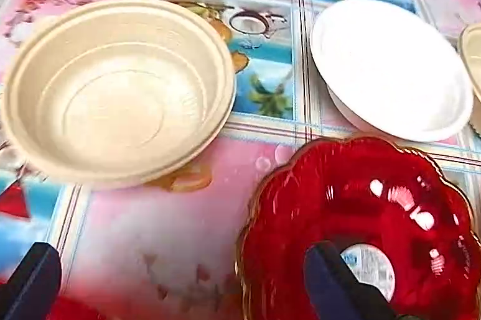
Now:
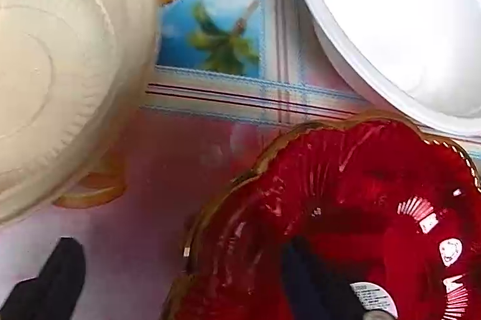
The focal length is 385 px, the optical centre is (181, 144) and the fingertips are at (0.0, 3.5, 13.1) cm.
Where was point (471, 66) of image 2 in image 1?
[435, 102]
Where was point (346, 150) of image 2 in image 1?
[346, 156]
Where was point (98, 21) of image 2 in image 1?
[194, 83]
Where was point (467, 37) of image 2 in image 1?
[434, 84]
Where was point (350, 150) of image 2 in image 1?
[348, 156]
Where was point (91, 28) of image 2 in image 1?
[188, 87]
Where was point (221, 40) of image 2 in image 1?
[268, 97]
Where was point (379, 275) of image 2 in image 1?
[378, 245]
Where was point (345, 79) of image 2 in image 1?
[347, 118]
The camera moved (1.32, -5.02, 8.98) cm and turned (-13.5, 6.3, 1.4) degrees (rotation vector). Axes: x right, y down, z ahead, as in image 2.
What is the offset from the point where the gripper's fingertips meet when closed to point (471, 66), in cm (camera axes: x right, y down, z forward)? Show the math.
In image 1: (435, 102)
Lens distortion: too large to triangulate
Depth by eye ≈ 15.5 cm
Right of the camera ≈ 15.1 cm
Down from the camera ≈ -4.0 cm
Offset = (right, down, depth) - fingertips = (15.1, -4.0, 15.5) - (0.0, 3.5, 13.1) = (15.1, -7.5, 2.4) cm
Between the fingers? no
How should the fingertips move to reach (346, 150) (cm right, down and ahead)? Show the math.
In image 1: (346, 156)
Lens distortion: large, but it mostly cancels out here
Corrected for the turn = (346, 156) rotated by (13.5, -6.3, -1.4) degrees = (300, 62)
Disparity in y = 62 - 150 = -88 px
Pixels from centre = 62 - 144 = -82 px
Depth = (focal length · move down - pixels from centre · move ahead) / disparity = (385 · (-5.02) - (-82) · 8.98) / (-88) = (-1932.7 - (-736.36)) / (-88) = -1196.34 / (-88) = 13.6 cm
Right of the camera ≈ 6.2 cm
Down from the camera ≈ 0.2 cm
Offset = (right, down, depth) - fingertips = (6.2, 0.2, 13.6) - (0.0, 3.5, 13.1) = (6.2, -3.3, 0.5) cm
Between the fingers? no
